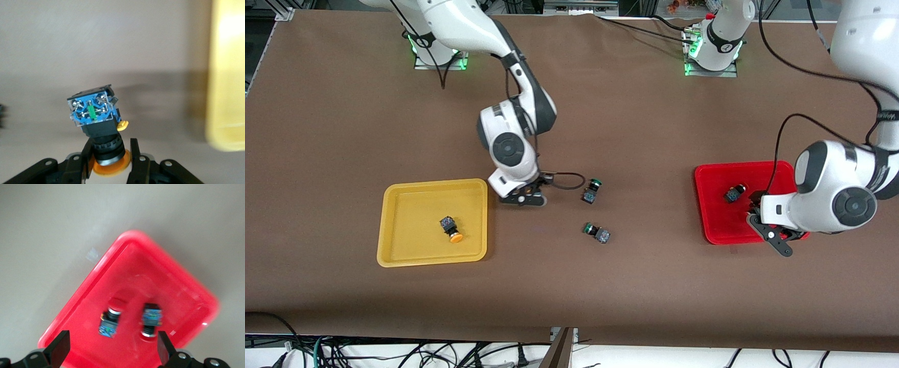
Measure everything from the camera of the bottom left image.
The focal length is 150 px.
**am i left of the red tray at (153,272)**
yes

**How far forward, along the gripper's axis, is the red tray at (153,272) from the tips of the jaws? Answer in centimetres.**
14.2

